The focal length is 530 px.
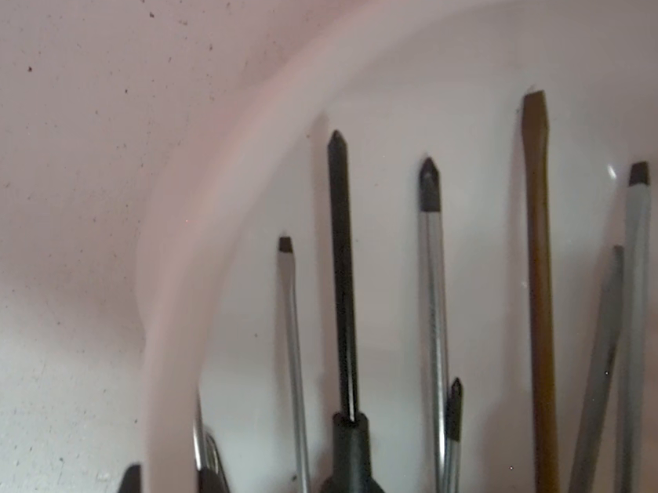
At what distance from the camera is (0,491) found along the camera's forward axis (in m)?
0.14

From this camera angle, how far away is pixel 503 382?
176 millimetres

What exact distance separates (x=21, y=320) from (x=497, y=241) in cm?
13.9

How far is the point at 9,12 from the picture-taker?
5.32 inches

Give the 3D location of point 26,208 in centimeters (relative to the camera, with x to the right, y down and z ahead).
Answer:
(-8.9, -1.0, 13.9)

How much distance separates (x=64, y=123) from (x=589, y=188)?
15.0cm

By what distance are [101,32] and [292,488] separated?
14.1 cm

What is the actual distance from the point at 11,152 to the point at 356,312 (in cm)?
11.2

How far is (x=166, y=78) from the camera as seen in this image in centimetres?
15.6

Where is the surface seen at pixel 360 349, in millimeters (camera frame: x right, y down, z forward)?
(7, 27, 165)

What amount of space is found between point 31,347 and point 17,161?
0.173ft

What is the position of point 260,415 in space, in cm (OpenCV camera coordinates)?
(-2.1, 4.6, 16.0)

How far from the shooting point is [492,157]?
16.9cm

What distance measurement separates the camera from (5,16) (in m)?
0.14

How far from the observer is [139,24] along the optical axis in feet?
0.50

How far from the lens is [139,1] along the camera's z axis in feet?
0.50

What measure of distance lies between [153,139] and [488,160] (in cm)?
9.7

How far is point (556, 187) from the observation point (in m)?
0.17
